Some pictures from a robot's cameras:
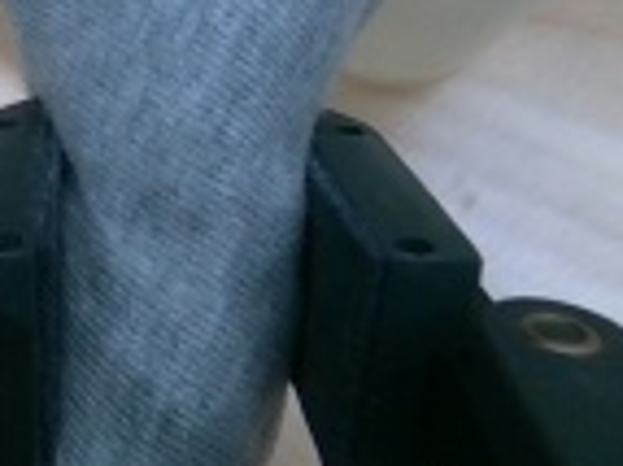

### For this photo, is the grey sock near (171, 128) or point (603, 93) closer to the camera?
grey sock near (171, 128)

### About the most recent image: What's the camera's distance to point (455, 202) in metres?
0.208

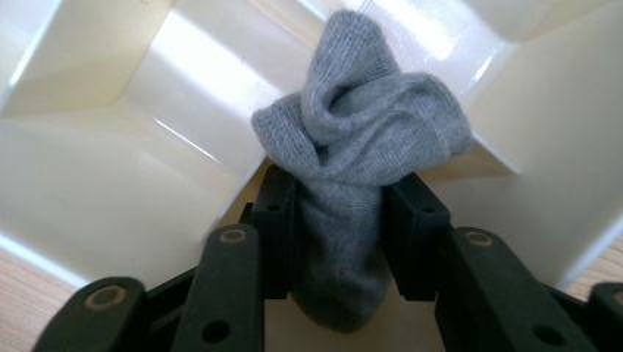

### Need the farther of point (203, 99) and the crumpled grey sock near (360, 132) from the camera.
point (203, 99)

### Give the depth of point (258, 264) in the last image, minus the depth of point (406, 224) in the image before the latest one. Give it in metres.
-0.022

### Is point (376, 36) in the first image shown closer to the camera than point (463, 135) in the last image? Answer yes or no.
No

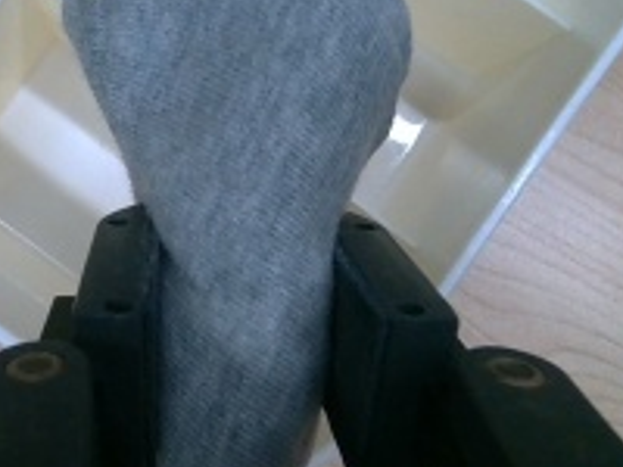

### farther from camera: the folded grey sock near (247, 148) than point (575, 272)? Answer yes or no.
No

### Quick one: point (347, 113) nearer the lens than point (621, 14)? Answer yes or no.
Yes

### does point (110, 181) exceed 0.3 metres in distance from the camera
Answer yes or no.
No

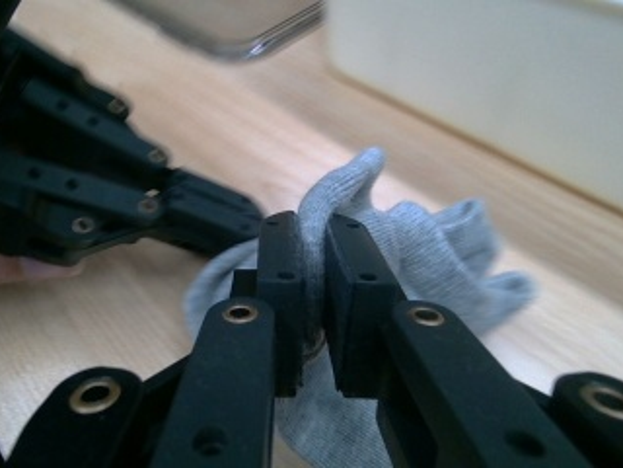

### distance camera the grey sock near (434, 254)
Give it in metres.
0.117

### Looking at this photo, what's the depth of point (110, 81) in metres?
0.249

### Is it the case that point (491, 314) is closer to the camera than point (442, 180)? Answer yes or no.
Yes

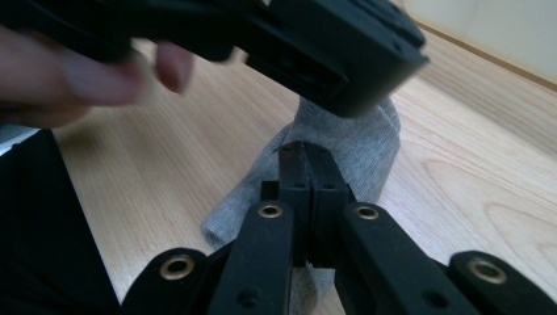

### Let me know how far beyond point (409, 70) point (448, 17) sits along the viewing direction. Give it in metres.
0.099

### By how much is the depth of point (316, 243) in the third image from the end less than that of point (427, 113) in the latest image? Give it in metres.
0.060

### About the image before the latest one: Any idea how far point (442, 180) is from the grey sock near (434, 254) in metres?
0.089

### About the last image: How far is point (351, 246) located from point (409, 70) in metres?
0.044

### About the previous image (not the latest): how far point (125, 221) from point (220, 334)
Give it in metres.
0.082

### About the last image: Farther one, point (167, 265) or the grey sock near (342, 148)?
grey sock near (342, 148)

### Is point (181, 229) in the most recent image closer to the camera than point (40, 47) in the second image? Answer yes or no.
No

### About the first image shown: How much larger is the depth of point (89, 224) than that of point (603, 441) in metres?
0.022

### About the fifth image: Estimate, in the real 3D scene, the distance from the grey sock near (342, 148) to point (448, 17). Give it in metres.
0.126

